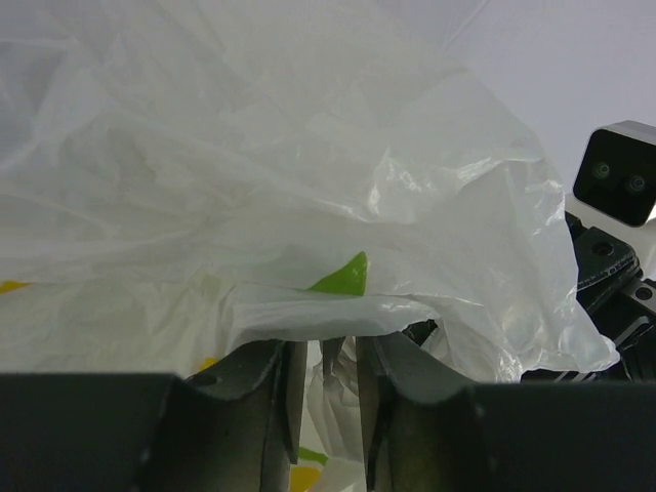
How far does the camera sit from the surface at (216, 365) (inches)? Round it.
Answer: About 3 in
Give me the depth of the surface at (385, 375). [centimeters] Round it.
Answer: About 8 cm
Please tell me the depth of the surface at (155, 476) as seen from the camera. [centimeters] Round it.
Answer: About 4 cm
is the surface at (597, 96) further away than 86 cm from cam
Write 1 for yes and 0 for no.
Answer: 0
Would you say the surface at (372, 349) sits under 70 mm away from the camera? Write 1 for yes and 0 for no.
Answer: 0
